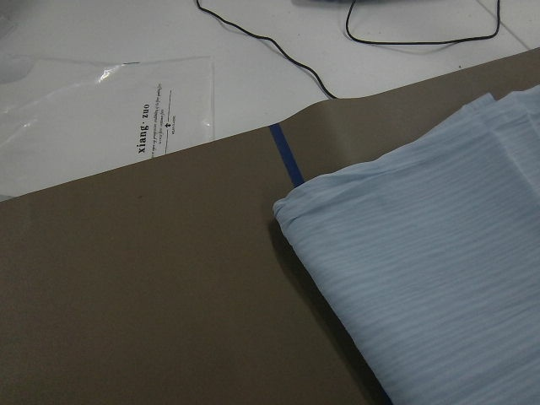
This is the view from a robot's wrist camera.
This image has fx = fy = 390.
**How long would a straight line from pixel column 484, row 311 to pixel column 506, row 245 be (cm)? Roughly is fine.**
6 cm

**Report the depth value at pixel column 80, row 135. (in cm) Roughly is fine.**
51 cm

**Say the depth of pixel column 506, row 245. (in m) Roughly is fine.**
0.29 m

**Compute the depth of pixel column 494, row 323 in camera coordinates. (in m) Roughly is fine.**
0.26 m

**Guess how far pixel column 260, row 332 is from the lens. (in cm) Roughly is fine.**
28 cm

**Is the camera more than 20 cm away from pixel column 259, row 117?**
yes

